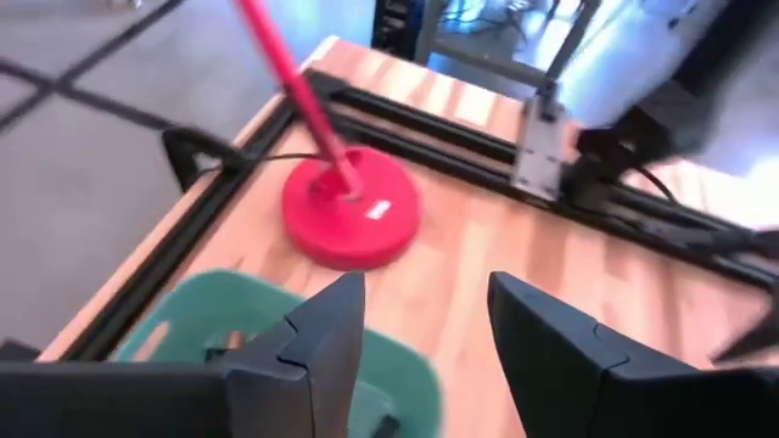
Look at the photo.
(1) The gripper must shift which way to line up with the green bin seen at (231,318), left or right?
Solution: The green bin seen at (231,318) lies to the gripper's left.
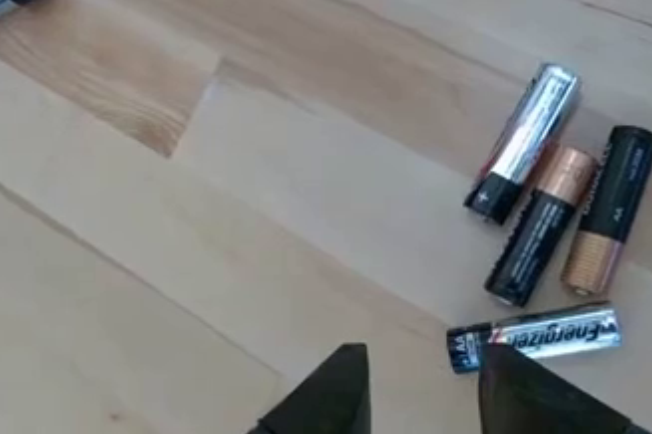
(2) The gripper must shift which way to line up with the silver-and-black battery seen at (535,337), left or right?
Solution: The silver-and-black battery seen at (535,337) lies to the gripper's right.
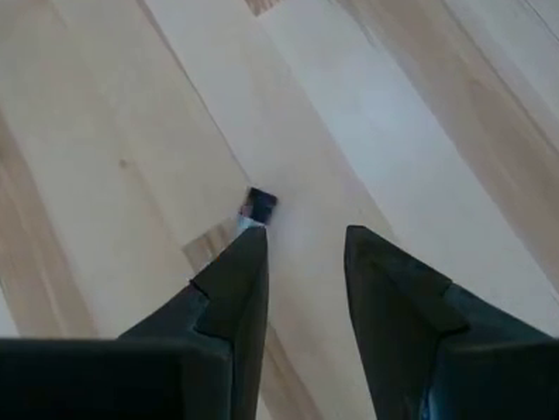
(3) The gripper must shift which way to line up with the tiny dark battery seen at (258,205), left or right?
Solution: The tiny dark battery seen at (258,205) lies to the gripper's left.
